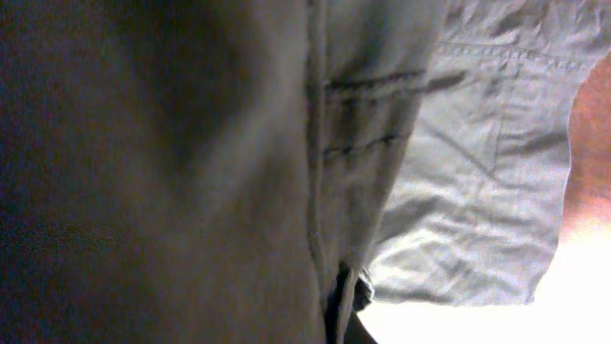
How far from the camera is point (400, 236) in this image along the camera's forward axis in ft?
1.063

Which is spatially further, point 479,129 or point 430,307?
point 430,307

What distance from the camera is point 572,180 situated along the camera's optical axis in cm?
28.7

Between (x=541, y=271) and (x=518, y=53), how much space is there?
22.2cm

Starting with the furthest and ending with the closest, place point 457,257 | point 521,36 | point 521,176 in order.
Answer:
point 457,257 > point 521,176 > point 521,36

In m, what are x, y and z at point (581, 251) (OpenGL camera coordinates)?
(0.275, -0.079, -0.307)

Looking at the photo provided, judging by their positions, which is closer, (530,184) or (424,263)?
(530,184)

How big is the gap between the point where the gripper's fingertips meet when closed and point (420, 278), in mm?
285

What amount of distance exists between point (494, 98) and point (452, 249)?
15.5 cm

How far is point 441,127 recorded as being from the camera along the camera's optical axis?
0.942 feet

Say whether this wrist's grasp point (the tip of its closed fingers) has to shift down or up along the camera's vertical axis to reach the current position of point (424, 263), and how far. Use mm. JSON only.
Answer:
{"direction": "down", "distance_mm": 63}

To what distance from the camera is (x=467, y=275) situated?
1.083 feet

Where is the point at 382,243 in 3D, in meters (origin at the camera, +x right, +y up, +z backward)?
(0.080, -0.075, -0.328)

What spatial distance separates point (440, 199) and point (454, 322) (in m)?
0.154

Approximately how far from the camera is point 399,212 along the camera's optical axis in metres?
0.317

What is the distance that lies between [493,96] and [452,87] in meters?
0.036

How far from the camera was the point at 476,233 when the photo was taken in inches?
12.37

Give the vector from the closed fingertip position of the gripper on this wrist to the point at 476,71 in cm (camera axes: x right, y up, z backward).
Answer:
(14.9, 12.2, -17.4)

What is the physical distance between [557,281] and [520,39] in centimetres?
24.7

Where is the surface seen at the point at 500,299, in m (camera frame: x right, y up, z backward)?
(0.211, -0.138, -0.334)

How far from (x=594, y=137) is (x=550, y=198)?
6.4 centimetres

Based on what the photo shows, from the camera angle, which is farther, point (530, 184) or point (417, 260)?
point (417, 260)

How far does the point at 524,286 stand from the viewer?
326 millimetres

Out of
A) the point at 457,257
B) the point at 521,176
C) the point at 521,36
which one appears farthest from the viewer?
the point at 457,257

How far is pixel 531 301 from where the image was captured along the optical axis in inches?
13.00

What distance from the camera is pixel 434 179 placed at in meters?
0.302
